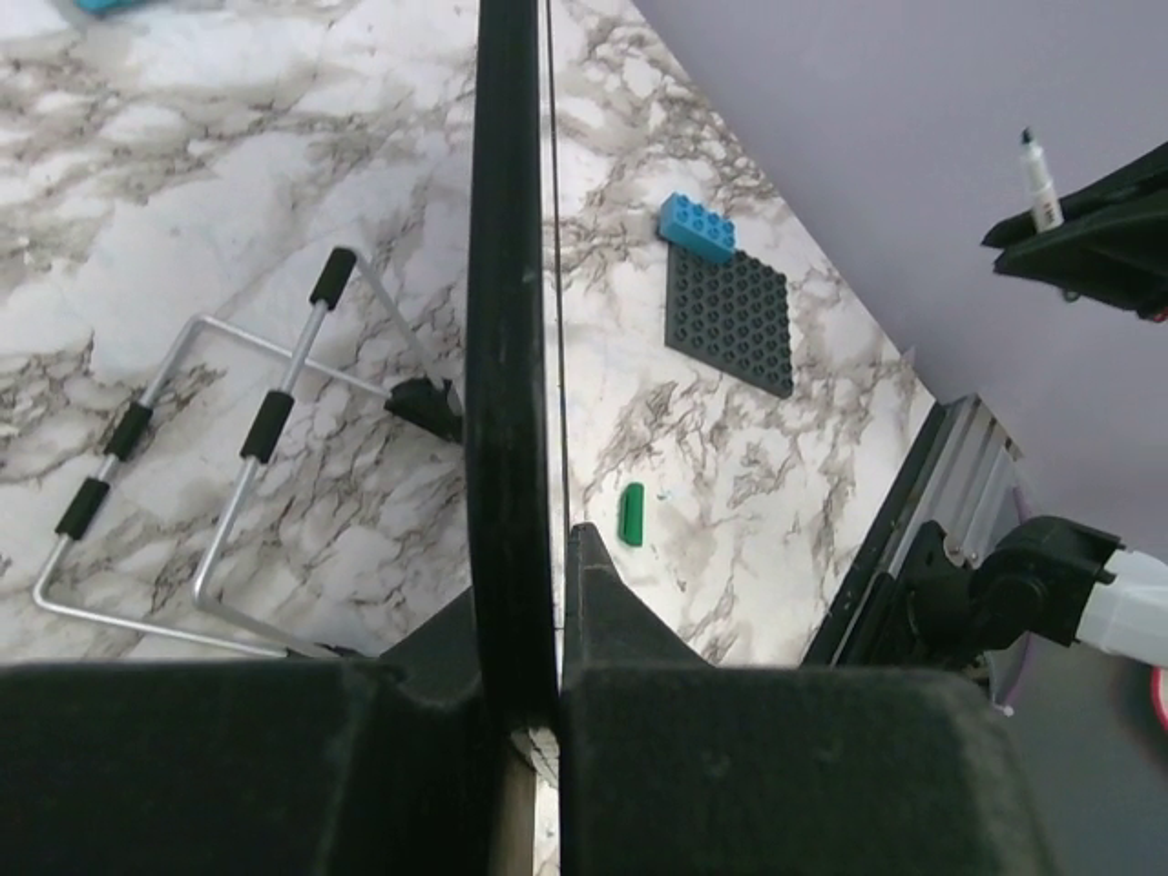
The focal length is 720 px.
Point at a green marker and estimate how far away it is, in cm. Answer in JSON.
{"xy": [634, 493], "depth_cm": 46.9}
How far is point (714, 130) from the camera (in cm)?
69.5
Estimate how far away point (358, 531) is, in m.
0.370
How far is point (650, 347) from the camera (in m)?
0.537
